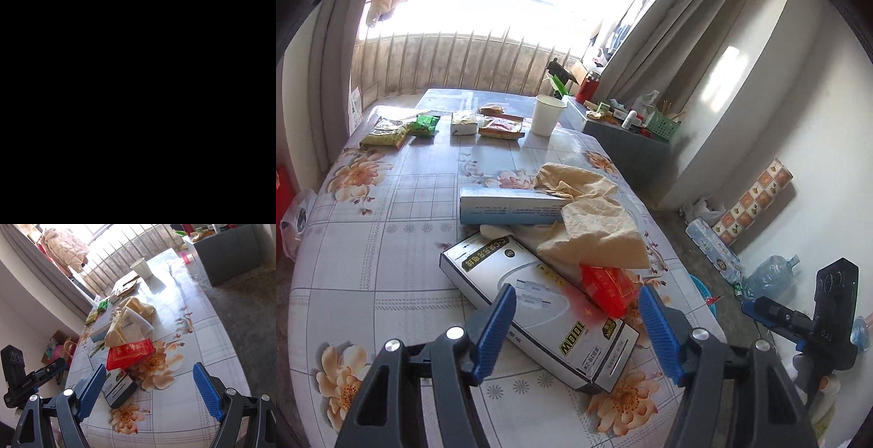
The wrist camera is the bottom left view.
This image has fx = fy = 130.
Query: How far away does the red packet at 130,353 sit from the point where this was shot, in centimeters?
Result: 26.0 cm
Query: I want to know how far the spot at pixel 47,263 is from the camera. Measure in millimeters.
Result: 968 mm
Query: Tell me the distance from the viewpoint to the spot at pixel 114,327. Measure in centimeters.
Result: 26.7 cm
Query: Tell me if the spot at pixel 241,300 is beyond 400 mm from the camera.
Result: Yes
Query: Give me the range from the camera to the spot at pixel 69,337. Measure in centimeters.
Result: 132.8 cm
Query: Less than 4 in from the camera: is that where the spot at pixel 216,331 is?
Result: No
